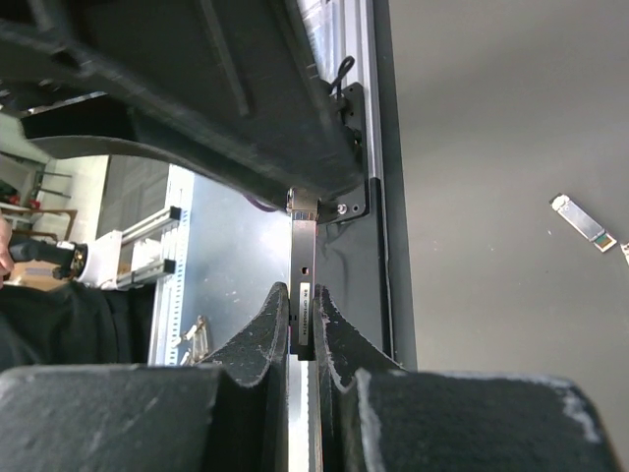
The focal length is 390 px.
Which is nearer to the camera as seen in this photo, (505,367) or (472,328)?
(505,367)

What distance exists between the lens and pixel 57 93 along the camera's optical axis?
0.461 ft

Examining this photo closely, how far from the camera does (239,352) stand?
0.273 ft

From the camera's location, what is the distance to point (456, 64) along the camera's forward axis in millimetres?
443

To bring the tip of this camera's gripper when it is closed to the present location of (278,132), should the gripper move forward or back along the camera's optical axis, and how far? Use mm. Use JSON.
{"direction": "back", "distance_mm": 40}

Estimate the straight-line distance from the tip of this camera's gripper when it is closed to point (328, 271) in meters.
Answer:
0.367

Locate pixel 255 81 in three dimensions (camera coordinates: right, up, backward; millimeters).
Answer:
(-17, 45, -110)

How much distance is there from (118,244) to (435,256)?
893 mm

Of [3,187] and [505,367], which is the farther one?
[3,187]

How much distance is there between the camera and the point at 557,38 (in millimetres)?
369

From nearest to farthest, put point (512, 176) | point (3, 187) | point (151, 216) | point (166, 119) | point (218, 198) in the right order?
point (166, 119), point (512, 176), point (218, 198), point (151, 216), point (3, 187)

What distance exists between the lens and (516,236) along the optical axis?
1.185 feet

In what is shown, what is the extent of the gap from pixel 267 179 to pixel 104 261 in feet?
3.361

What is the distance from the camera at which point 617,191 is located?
1.021 ft

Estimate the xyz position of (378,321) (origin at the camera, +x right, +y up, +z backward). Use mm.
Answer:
(75, -95, -446)

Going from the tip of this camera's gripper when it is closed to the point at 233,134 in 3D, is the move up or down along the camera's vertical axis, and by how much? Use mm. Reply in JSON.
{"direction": "up", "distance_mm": 49}

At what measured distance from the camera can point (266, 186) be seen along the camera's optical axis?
0.472ft

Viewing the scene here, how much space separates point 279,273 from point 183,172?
0.455 metres

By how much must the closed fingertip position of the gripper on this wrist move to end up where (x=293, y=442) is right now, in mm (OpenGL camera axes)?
(-1, -23, 68)

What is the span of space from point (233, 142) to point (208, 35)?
3.2cm

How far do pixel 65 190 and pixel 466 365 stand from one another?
210.45 inches

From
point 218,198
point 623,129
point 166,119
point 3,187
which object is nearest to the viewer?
point 166,119

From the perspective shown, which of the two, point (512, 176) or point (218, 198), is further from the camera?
point (218, 198)

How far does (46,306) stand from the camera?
96.8cm

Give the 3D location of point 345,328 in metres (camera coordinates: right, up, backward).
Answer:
(0.008, -0.023, -0.099)

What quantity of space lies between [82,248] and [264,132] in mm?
1098

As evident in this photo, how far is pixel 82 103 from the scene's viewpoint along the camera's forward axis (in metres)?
0.144
